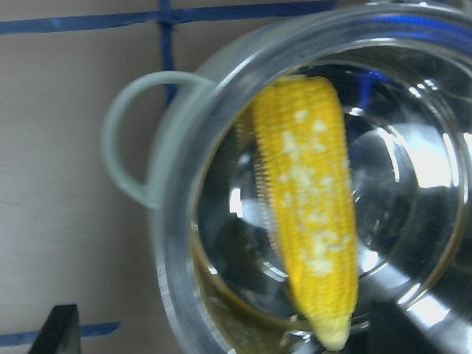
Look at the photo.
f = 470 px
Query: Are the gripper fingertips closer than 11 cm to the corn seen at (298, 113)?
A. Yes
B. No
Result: B
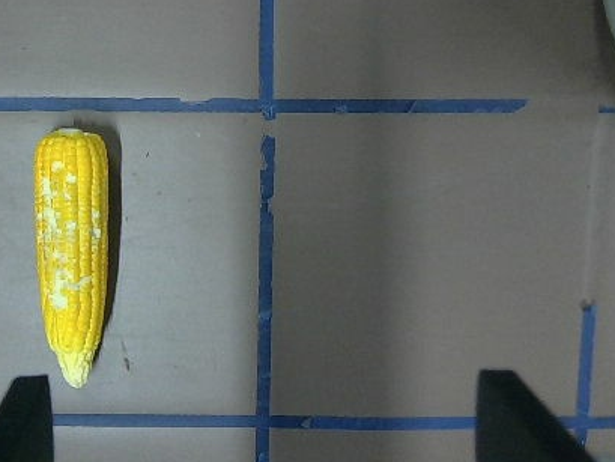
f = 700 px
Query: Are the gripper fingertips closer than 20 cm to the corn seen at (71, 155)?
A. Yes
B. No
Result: B
